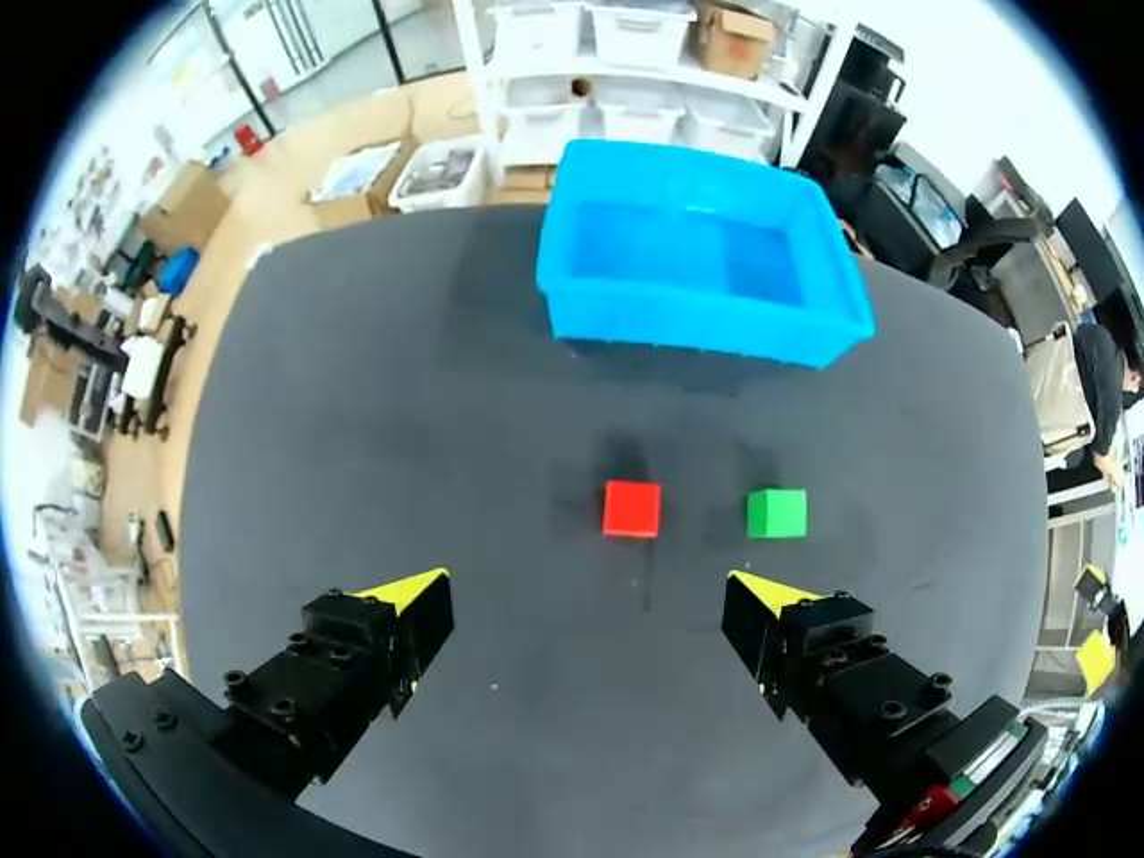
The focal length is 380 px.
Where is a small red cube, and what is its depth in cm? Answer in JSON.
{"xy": [630, 501], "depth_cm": 21.1}
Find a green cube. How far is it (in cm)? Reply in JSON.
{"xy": [776, 510], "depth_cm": 20.9}
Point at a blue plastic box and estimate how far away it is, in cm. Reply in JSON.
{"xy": [672, 245], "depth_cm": 28.9}
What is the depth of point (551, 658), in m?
0.21
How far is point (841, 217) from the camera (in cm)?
81.6
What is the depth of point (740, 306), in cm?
19.7
